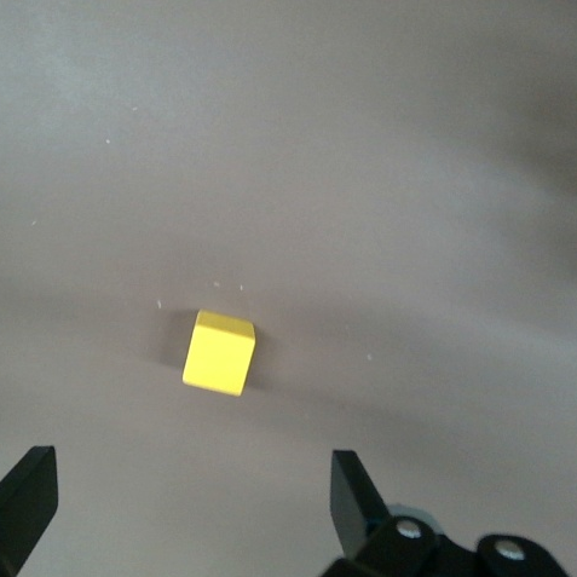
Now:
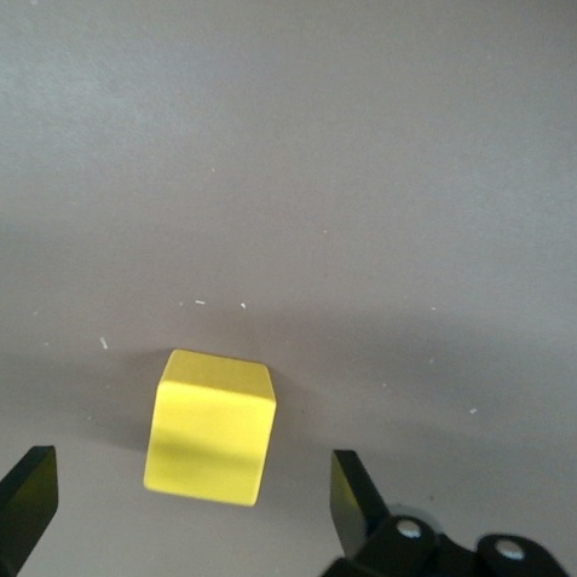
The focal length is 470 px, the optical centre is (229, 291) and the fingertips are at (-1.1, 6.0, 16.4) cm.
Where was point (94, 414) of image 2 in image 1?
[151, 345]
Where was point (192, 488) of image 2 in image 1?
[208, 382]
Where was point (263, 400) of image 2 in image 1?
[248, 339]
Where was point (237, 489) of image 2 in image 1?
[231, 386]
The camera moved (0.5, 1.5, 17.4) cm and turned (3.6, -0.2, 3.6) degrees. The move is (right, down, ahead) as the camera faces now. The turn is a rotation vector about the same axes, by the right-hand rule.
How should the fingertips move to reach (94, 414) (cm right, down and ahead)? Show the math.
Match in image 1: (151, 345)
Lens distortion: small
With the camera's turn undone = (151, 345) rotated by (-3.6, 0.2, -3.6) degrees = (156, 380)
Parallax in x = 156 - 94 = 62 px
Pixels from centre = 156 - 229 = -73 px
Depth = (focal length * move right - pixels from centre * move ahead) / parallax = (470 * 0.5 - (-73) * 17.4) / 62 = (235 - (-1270.2)) / 62 = 1505.2 / 62 = 24.3 cm
Right of the camera = (x - centre x) * depth / focal length = (94 - 229) * 24.3 / 470 = -7.0 cm
Down from the camera = (y - centre y) * depth / focal length = (414 - 291) * 24.3 / 470 = 6.4 cm
Offset = (right, down, depth) - fingertips = (-7.0, 6.4, 24.3) - (-1.1, 6.0, 16.4) = (-5.9, 0.4, 7.9) cm
Would the fingertips close on that exact spot? no
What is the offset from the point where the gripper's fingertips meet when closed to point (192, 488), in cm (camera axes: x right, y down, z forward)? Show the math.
Match in image 1: (208, 382)
Lens distortion: small
With the camera's turn undone = (208, 382) rotated by (-3.6, 0.2, -3.6) degrees = (216, 414)
Parallax in y = 414 - 488 = -74 px
Pixels from centre = 414 - 291 = 123 px
Depth = (focal length * move down - pixels from centre * move ahead) / parallax = (470 * 1.5 - 123 * 17.4) / (-74) = (705 - 2140.2) / (-74) = -1435.2 / (-74) = 19.4 cm
Right of the camera = (x - centre x) * depth / focal length = (192 - 229) * 19.4 / 470 = -1.5 cm
Down from the camera = (y - centre y) * depth / focal length = (488 - 291) * 19.4 / 470 = 8.1 cm
Offset = (right, down, depth) - fingertips = (-1.5, 8.1, 19.4) - (-1.1, 6.0, 16.4) = (-0.4, 2.1, 3.0) cm
Would the fingertips close on that exact spot? no
